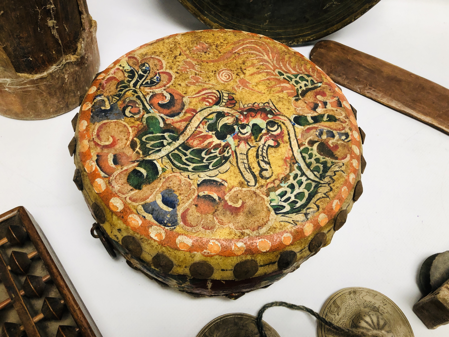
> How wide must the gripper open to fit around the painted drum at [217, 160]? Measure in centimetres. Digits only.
26.0
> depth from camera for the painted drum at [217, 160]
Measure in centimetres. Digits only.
50.7
